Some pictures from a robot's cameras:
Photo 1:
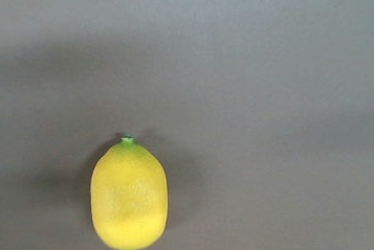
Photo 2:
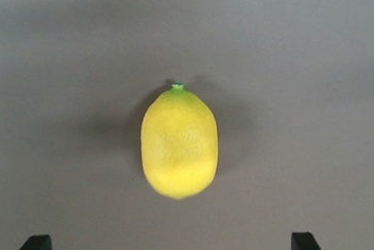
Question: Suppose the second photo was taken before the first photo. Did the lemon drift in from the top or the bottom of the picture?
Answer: the top

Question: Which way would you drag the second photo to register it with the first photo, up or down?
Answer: down

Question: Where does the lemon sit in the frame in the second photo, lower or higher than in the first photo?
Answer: higher

